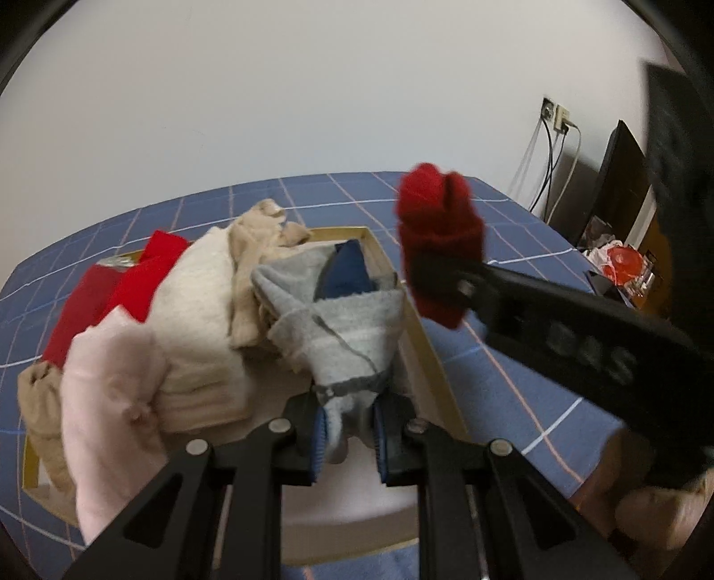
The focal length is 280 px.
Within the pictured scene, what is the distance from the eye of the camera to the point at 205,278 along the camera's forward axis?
15.2 cm

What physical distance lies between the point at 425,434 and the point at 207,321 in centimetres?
12.0

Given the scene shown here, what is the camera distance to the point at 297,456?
6.8 centimetres

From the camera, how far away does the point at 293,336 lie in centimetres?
9.3

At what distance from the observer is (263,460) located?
0.061m

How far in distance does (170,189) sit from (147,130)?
142mm

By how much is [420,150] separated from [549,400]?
1.941ft

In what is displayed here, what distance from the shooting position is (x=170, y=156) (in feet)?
1.283

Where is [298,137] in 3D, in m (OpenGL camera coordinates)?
(-0.103, 0.332, -0.467)

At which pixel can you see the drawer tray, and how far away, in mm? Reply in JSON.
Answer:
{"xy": [440, 375], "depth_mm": 181}

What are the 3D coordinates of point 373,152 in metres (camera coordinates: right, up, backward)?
(0.052, 0.334, -0.540)

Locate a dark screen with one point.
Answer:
(620, 188)

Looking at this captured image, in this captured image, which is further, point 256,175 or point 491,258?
point 256,175

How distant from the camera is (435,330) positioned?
226 millimetres

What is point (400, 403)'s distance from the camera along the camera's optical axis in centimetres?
9.2

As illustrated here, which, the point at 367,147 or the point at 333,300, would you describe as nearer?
the point at 333,300

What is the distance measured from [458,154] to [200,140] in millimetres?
605

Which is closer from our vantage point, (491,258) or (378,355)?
(378,355)

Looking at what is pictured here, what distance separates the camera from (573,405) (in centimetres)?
16.8
